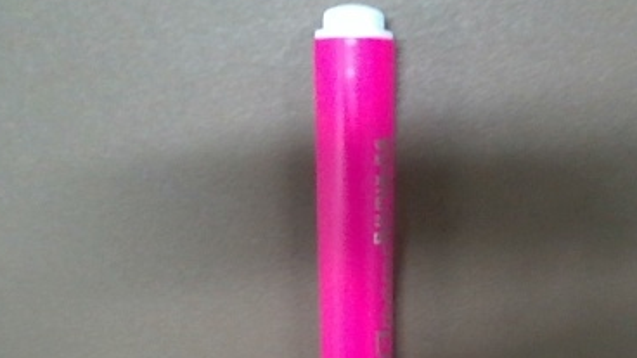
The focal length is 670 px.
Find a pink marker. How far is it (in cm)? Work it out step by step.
Location: (355, 49)
Opposite edges: (317, 242), (392, 242)
Size in the image = 392 - 317 = 75 px
True size ≈ 1.4 cm
Distance = focal length * true size / size in the image = 670 * 1.4 / 75 = 12.5 cm
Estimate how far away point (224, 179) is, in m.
0.14
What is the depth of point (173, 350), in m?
0.14
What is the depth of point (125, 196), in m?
0.14
